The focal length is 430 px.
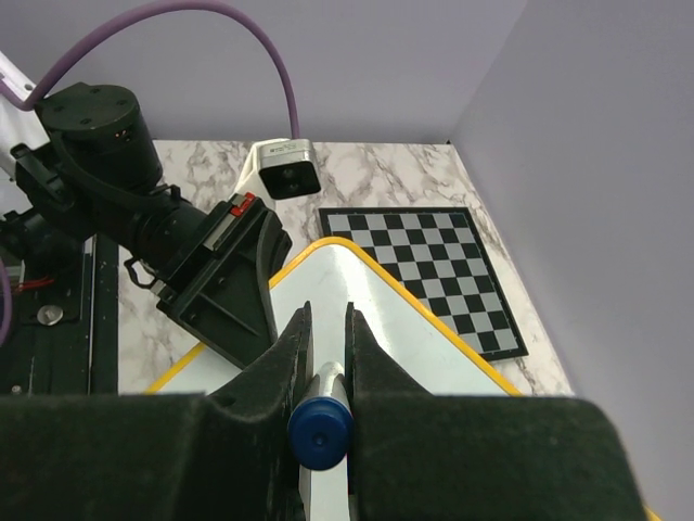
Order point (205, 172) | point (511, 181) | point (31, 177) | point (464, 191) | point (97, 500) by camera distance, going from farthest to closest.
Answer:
point (464, 191) → point (511, 181) → point (205, 172) → point (31, 177) → point (97, 500)

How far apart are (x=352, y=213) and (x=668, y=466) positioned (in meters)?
0.620

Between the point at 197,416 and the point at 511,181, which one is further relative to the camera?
the point at 511,181

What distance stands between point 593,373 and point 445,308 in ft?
0.884

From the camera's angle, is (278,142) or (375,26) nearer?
(278,142)

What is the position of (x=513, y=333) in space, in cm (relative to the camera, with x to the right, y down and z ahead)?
(28.6, 12.4, 74.4)

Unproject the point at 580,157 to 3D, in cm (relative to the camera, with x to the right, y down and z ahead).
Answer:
(38.3, -17.4, 70.2)

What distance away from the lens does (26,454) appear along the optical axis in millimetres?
35

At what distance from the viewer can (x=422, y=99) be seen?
912 mm

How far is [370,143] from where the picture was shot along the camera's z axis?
0.937m

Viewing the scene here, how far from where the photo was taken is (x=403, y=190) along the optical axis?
2.898 feet

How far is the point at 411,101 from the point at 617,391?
667 mm

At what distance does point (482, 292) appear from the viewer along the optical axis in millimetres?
772

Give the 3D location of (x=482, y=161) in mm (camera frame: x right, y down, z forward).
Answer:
(290, -223, 933)

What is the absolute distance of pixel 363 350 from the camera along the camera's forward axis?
0.101 meters

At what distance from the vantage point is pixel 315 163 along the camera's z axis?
32.2 centimetres

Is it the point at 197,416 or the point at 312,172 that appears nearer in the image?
the point at 197,416

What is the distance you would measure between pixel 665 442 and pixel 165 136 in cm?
98.1

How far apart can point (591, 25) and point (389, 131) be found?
1.406 ft

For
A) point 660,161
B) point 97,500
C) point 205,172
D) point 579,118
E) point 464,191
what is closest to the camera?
point 97,500

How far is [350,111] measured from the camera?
0.891m

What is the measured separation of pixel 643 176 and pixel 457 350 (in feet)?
1.624

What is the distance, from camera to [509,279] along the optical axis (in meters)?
0.833
